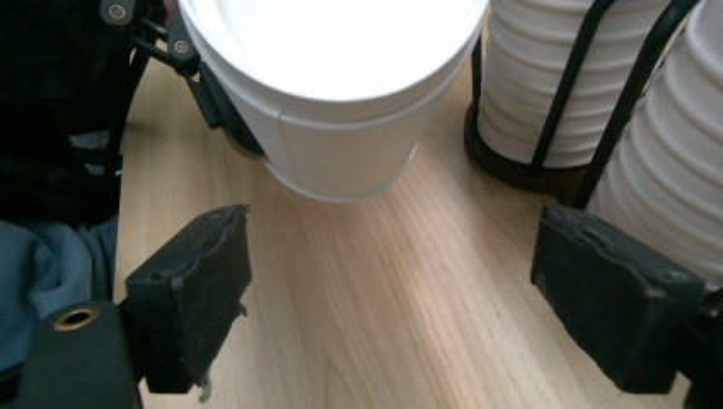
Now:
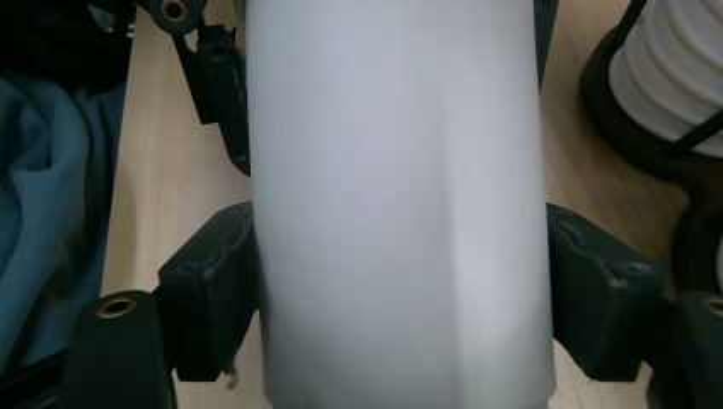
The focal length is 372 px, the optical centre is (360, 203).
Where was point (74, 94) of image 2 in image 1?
[77, 229]
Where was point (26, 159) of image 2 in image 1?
[41, 285]
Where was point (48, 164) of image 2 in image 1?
[59, 284]
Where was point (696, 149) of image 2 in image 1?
[545, 165]
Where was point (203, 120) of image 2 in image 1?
moved
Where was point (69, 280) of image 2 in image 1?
hidden
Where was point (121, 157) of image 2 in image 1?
[119, 269]
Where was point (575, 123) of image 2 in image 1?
[466, 167]
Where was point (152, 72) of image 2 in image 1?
[139, 199]
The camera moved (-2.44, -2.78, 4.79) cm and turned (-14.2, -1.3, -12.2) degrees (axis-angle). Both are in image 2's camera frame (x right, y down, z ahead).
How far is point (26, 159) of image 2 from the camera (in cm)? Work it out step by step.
Same point in image 1: (41, 285)
Lens distortion: small
With the camera's turn undone = (41, 285) rotated by (14.2, 1.3, 12.2) degrees = (55, 125)
Shift in y = 125 - 159 = -34 px
Pixels from centre = 125 - 203 = -78 px
Depth = (focal length · move down - pixels from centre · move ahead) / shift = (372 · (-2.78) - (-78) · 4.79) / (-34) = (-1034.16 - (-373.62)) / (-34) = -660.54 / (-34) = 19.4 cm
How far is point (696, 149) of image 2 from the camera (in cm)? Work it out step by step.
Same point in image 1: (545, 165)
Lens distortion: small
With the camera's turn undone = (545, 165) rotated by (14.2, 1.3, 12.2) degrees = (578, 112)
Shift in x = 578 - 696 = -118 px
Pixels from centre = 578 - 360 = 218 px
Depth = (focal length · move right - pixels from centre · move ahead) / shift = (372 · (-2.44) - 218 · 4.79) / (-118) = (-907.68 - 1044.22) / (-118) = -1951.9 / (-118) = 16.5 cm
